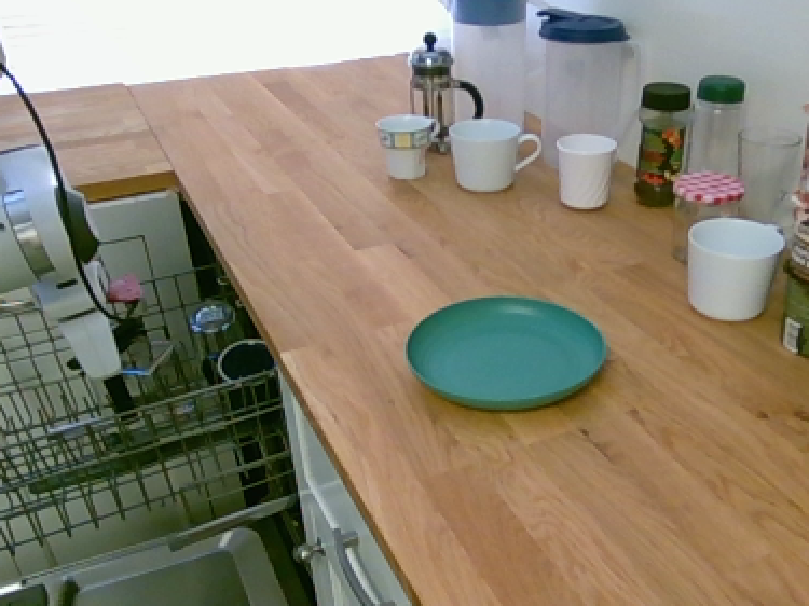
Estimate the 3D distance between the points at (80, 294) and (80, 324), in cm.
3.4
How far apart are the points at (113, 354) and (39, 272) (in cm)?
12.6
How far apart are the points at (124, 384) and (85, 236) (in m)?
0.243
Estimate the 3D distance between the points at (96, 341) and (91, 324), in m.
0.020
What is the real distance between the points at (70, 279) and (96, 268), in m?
0.032
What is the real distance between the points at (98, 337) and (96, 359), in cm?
2.5
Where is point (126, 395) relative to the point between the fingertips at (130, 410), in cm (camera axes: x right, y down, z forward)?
0.5, -2.1, -2.4
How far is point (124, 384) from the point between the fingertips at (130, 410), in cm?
4.8
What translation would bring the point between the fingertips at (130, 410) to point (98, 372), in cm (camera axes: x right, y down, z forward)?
2.3, -5.2, -13.3
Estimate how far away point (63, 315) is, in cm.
92.4
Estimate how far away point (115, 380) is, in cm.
104.0
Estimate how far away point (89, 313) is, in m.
0.936
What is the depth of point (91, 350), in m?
0.938
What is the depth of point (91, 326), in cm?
93.3
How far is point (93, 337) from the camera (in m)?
0.936
